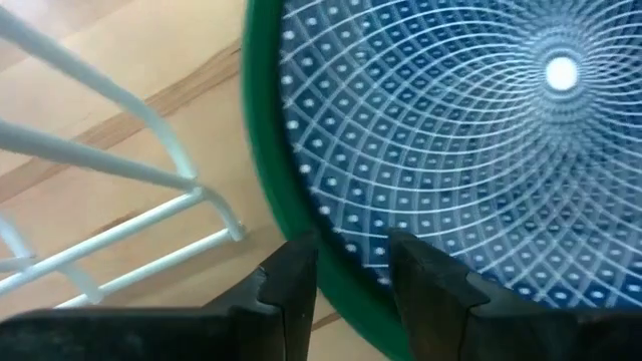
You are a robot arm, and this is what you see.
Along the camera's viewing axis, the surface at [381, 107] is 129 millimetres out.
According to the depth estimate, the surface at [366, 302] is 115 millimetres from the camera.
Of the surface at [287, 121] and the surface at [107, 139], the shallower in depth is the surface at [287, 121].
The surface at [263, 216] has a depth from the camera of 147 millimetres.
